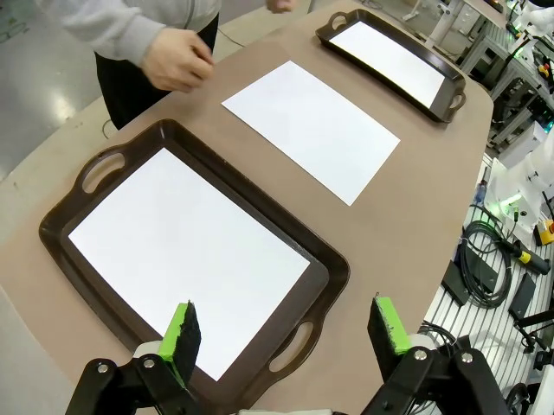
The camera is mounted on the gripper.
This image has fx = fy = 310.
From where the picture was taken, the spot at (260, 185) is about 49.6 cm away.
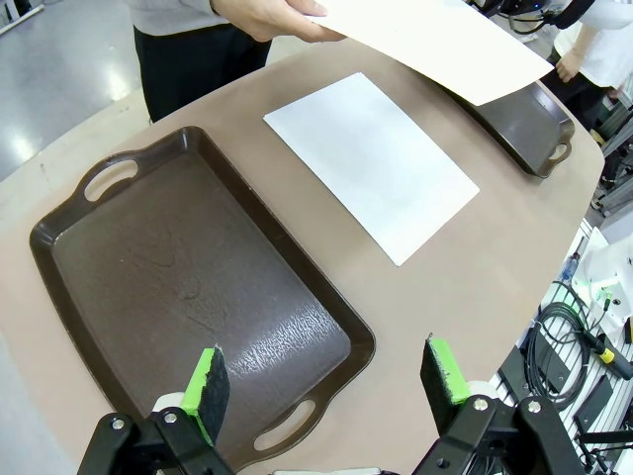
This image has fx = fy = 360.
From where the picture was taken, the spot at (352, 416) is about 38.4 cm away.
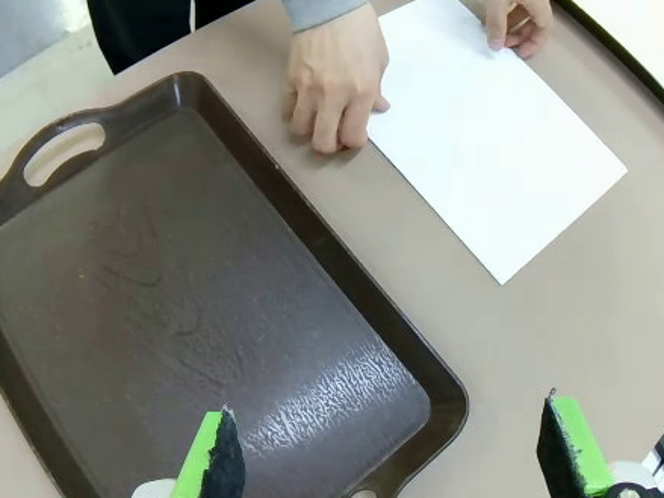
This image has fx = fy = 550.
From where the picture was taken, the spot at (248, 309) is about 42.3 cm away.
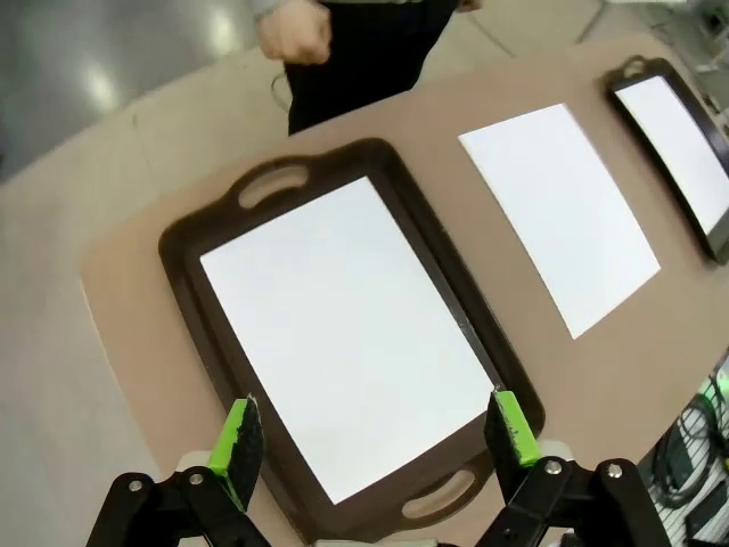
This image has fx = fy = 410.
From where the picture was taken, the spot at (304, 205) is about 45.6 cm away.
